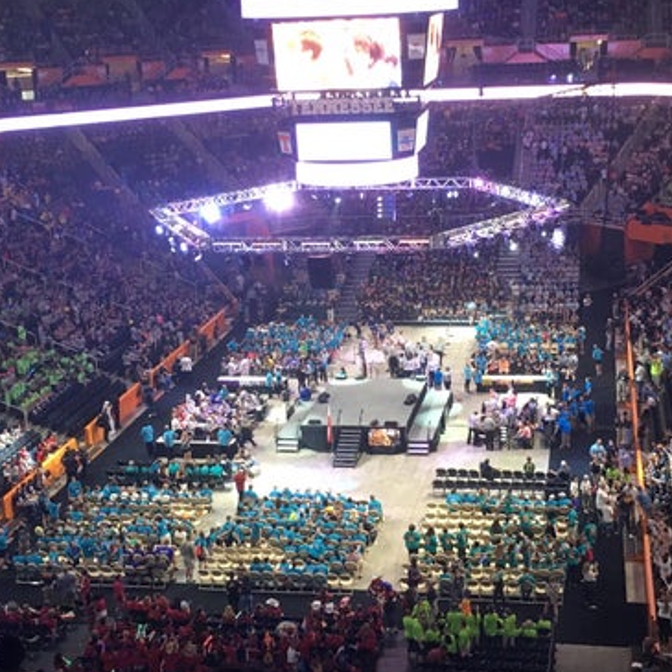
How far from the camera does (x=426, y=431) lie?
95.2ft

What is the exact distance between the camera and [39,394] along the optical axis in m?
30.0

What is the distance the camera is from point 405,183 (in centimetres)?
3924

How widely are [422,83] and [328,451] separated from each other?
35.5ft

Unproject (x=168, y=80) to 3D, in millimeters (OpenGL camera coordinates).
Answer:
(-6845, 10473, -46166)

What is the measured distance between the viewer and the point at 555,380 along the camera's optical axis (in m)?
31.4

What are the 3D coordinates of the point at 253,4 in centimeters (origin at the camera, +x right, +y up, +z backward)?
(-226, 908, -3082)

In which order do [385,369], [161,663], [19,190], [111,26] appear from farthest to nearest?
[111,26] → [19,190] → [385,369] → [161,663]

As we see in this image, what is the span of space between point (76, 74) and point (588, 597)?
32.8 m

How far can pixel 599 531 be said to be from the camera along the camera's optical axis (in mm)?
22920

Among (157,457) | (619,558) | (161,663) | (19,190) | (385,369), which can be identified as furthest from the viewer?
(19,190)

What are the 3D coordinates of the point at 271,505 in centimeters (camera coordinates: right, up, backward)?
(-140, -370, -2459)

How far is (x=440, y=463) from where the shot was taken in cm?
2806

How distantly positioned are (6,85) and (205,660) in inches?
1237

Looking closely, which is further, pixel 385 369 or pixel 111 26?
pixel 111 26

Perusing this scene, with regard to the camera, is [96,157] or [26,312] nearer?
[26,312]

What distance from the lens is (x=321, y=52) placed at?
1241 inches

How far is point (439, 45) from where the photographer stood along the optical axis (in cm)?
3271

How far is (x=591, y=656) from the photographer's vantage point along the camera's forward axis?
60.8 ft

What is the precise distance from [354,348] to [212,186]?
12872 mm

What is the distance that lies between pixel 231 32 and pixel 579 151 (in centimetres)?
1668

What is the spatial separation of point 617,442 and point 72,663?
14714 millimetres

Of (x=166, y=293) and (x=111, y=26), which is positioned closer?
(x=166, y=293)
